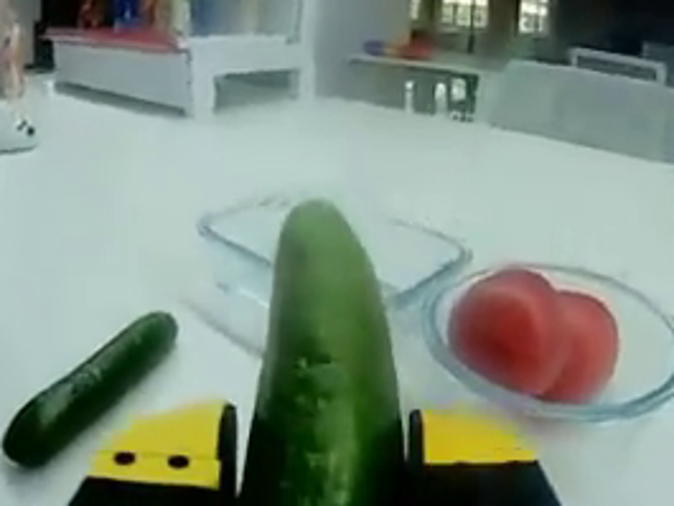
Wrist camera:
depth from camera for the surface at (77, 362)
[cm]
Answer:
about 33.7 centimetres
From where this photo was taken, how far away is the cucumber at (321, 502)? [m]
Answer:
about 0.085 metres
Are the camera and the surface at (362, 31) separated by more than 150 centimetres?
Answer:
yep
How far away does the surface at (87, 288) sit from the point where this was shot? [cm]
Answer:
about 42.4 centimetres
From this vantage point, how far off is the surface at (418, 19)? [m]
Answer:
about 3.842 metres
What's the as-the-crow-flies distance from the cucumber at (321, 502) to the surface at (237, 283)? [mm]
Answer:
about 354 millimetres
